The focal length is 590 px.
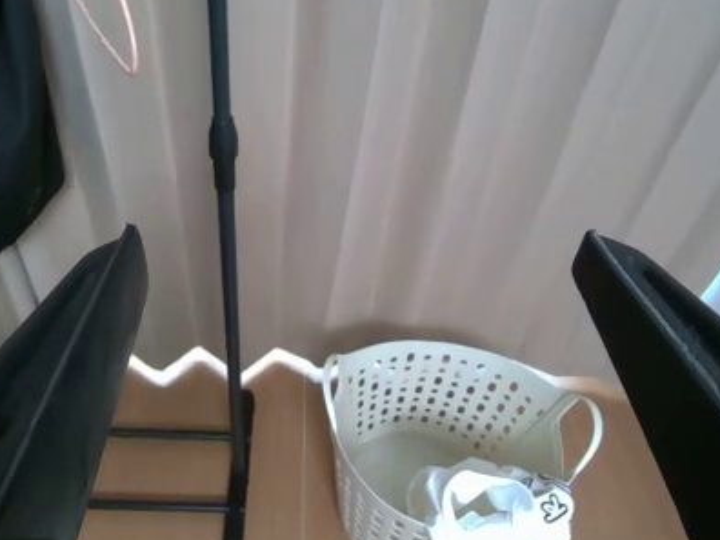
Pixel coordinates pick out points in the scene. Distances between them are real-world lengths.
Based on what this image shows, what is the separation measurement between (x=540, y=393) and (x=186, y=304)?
0.78 m

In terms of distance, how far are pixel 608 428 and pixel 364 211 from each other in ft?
2.99

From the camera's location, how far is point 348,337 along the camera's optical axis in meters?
1.41

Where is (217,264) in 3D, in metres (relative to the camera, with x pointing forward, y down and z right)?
(1.229, -0.012, -0.305)

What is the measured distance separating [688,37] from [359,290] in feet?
2.45

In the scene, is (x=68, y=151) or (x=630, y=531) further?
(x=630, y=531)

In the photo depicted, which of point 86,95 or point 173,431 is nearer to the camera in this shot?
point 86,95

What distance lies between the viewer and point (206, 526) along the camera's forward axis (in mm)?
1144

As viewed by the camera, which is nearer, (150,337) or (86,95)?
(86,95)

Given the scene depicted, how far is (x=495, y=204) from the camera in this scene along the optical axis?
3.789 ft

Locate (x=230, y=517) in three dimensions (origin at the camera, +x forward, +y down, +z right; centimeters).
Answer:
(114.6, 50.0, -26.2)

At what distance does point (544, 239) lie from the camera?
123.5 cm

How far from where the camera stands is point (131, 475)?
1.20 meters

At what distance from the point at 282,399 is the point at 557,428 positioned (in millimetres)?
638

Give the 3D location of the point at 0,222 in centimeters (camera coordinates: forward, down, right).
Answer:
(79.0, -6.8, -51.0)

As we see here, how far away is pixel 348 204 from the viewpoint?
1119mm

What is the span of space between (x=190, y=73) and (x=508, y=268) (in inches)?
30.03

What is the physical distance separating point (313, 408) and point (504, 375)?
0.47 m

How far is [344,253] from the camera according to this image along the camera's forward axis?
1212 millimetres

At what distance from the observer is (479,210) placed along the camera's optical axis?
1163mm

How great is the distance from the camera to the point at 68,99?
92.3 centimetres
